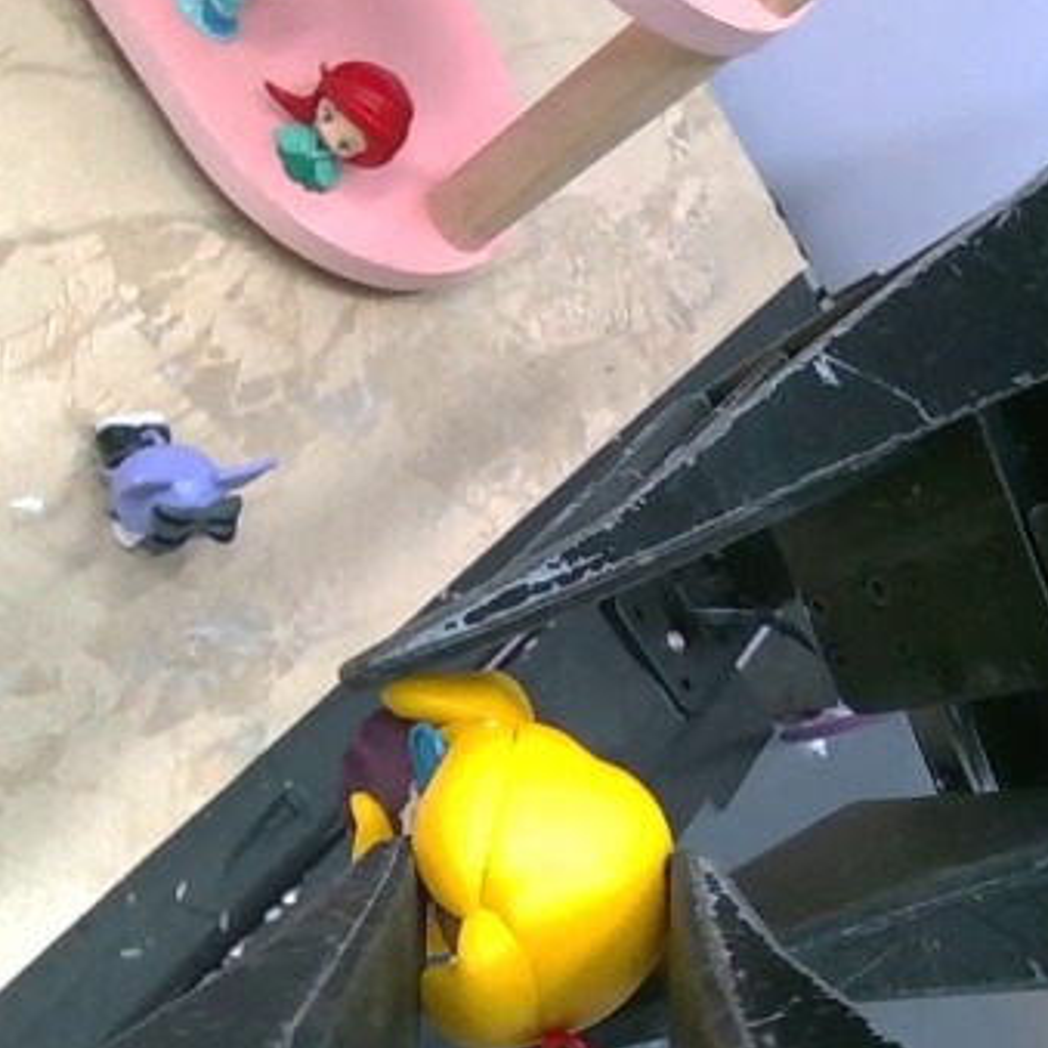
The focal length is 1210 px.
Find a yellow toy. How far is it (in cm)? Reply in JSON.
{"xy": [539, 842], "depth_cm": 13.8}
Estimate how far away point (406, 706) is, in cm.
16.3
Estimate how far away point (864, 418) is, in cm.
14.1
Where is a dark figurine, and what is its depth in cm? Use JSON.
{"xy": [174, 499], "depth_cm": 37.3}
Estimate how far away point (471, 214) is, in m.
0.482
